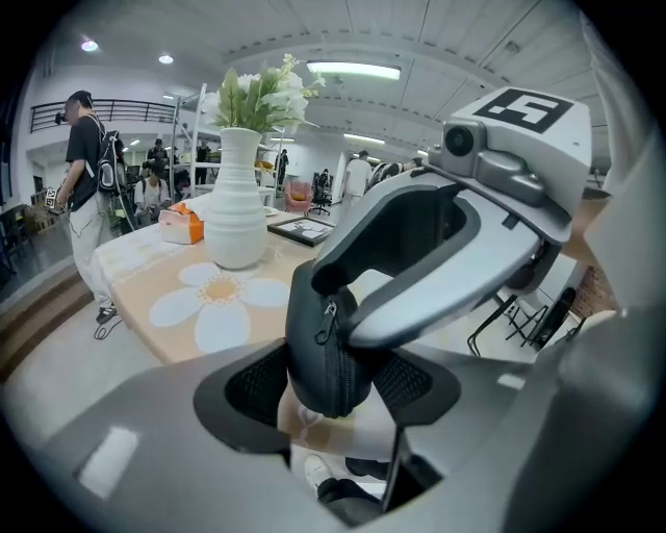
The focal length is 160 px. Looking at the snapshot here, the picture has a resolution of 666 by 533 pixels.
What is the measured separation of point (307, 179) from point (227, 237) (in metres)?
5.568

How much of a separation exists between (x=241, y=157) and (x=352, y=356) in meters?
0.249

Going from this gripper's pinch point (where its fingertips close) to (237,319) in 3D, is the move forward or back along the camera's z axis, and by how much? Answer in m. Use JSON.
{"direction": "forward", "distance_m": 0.049}

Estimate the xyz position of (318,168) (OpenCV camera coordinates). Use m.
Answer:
(-0.298, -3.194, 4.776)

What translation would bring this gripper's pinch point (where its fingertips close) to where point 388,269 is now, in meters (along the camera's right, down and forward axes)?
(0.041, -0.049, 0.010)

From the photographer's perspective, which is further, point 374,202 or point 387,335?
point 374,202

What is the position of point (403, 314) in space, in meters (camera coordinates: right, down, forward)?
(0.033, 0.022, 0.062)

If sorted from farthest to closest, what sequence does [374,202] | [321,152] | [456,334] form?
1. [321,152]
2. [456,334]
3. [374,202]

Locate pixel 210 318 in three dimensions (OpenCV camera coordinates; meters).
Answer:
(-0.133, 0.062, 0.148)

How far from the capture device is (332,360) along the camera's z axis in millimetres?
68

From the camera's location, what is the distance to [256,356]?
6.1cm

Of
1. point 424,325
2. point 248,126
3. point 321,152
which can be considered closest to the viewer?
point 424,325

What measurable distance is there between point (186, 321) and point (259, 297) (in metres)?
0.094

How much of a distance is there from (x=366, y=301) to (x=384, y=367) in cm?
3.8

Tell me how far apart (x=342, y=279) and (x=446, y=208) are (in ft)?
0.313

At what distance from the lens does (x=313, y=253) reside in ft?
1.125

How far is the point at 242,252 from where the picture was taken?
219mm

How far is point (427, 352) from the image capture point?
0.060m

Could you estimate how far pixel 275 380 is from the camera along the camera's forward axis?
0.221 ft

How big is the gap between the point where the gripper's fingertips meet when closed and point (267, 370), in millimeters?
59

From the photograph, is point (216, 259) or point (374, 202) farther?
point (216, 259)

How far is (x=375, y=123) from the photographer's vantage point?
3217 mm

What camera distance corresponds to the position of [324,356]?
69 millimetres

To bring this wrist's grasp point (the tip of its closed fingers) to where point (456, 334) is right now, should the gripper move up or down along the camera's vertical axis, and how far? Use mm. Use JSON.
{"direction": "down", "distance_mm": 57}

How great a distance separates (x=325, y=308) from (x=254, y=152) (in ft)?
0.768

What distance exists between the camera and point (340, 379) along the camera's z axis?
6.3cm

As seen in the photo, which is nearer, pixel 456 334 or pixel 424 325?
pixel 424 325
